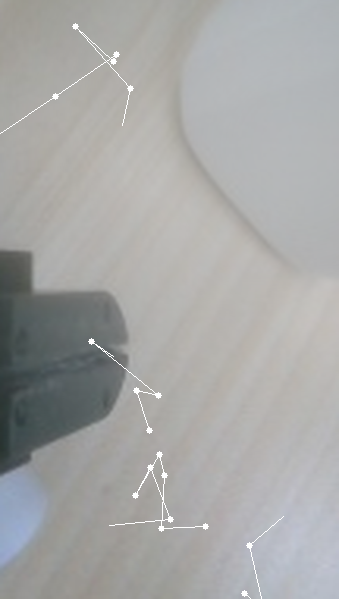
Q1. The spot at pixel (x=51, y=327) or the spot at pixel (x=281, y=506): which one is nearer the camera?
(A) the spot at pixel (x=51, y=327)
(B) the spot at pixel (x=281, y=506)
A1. A

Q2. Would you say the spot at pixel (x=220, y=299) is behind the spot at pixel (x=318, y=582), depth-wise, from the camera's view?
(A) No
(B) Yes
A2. A

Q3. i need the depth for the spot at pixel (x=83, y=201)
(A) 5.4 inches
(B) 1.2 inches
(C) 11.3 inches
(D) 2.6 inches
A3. A

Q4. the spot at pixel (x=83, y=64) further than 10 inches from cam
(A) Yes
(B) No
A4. B

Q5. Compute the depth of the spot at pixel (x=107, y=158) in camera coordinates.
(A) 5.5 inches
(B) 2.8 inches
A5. A

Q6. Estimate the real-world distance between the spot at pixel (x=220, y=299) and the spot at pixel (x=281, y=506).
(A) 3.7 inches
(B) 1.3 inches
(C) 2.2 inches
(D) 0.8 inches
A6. C

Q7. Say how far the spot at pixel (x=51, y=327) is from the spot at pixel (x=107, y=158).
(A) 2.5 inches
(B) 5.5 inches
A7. A

